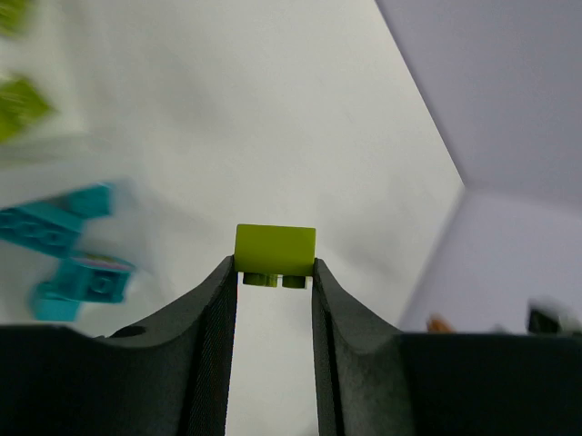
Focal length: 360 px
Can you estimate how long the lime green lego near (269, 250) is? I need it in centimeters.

3.1

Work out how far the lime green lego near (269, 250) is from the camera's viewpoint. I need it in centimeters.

14.0

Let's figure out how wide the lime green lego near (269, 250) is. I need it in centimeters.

1.9

